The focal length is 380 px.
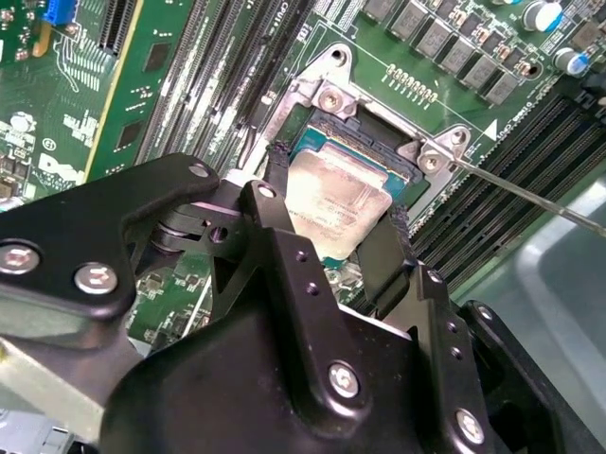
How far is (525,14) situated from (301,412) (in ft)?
0.448

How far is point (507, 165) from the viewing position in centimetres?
15.1

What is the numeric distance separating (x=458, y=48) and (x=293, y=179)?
7.0cm

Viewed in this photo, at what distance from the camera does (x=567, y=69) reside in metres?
0.125

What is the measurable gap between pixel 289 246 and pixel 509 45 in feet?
0.352

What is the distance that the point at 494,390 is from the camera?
96 mm

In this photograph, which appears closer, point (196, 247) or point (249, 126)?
point (196, 247)

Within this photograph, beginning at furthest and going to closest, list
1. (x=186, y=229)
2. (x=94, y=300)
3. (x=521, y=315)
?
(x=521, y=315)
(x=186, y=229)
(x=94, y=300)

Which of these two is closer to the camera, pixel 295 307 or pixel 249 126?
pixel 295 307

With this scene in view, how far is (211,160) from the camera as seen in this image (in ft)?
0.497

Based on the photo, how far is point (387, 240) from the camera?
0.142 m

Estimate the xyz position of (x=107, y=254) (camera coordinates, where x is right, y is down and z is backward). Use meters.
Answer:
(-0.034, 0.005, -0.066)

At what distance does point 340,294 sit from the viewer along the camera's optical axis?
0.639ft

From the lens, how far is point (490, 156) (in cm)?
15.1

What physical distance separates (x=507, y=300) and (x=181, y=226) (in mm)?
149

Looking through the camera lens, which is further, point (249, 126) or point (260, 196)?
point (249, 126)

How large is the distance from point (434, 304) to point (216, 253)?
0.061 m

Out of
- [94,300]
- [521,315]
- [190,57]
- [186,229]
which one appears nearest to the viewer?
[94,300]

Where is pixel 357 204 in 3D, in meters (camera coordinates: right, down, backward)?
(0.022, -0.008, -0.148)

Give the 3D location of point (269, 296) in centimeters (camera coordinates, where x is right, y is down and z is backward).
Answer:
(-0.7, 1.5, -8.0)

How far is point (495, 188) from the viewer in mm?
154

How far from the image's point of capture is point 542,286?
0.525 ft

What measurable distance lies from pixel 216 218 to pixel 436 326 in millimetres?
62
